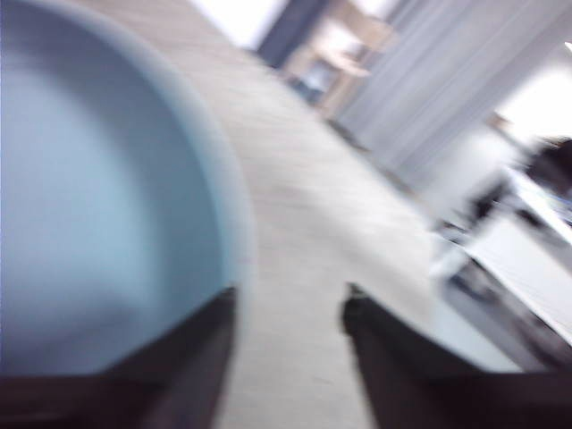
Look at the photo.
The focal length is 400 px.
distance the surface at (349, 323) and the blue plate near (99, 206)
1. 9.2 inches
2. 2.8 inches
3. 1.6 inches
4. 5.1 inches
4. 5.1 inches
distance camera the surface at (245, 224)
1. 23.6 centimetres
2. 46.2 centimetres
2. 46.2 centimetres
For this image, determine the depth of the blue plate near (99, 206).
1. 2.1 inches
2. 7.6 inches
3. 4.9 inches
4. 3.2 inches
2. 7.6 inches
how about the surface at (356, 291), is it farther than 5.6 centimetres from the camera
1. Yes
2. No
1. Yes
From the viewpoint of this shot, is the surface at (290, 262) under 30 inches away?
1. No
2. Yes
2. Yes
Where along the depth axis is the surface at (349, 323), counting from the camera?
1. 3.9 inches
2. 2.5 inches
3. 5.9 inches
3. 5.9 inches
